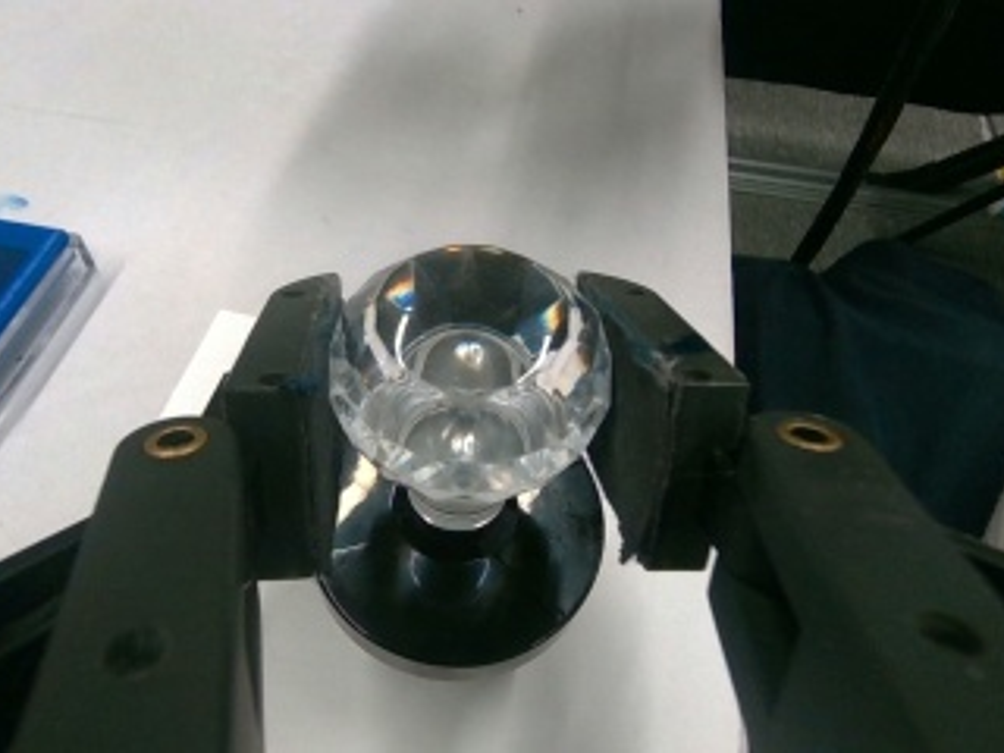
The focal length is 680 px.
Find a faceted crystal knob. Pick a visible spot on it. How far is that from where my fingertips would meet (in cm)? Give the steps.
Where the fingertips would meet: pixel (454, 347), depth ≈ 10.8 cm
Faceted crystal knob: pixel (462, 409), depth ≈ 8.1 cm
Forward = object depth - fingertip depth = 8.1 - 10.8 = -2.7 cm
Right of the fingertips ≈ 0.0 cm
Down from the fingertips ≈ 0.8 cm
Total distance = √(forward² + right² + down²) = √((-2.7)² + 0.0² + 0.8²) = 2.8 cm
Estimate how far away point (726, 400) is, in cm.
7.7
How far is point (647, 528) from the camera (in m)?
0.08
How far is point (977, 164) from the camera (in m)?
1.08
